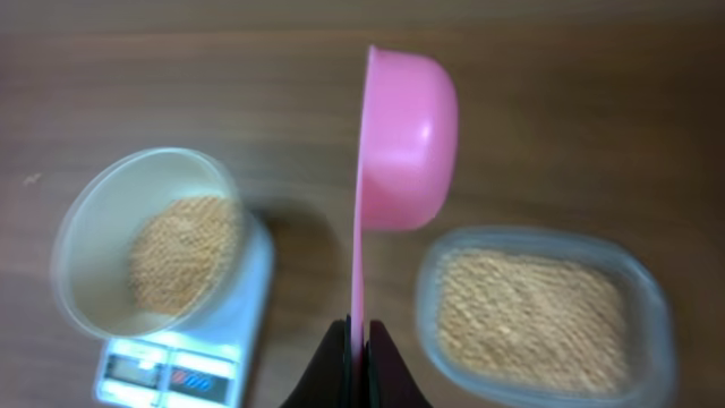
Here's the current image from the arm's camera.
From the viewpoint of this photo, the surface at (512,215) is 363 millimeters away.
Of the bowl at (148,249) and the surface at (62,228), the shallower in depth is the bowl at (148,249).
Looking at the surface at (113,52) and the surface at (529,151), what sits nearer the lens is the surface at (529,151).
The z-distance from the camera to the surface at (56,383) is 388 millimeters.
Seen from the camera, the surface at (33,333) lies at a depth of 414 millimeters.
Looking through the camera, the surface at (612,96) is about 388 millimeters away.
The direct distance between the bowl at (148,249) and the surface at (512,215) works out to 363 millimeters.
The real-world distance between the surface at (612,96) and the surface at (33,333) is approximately 692 millimeters.
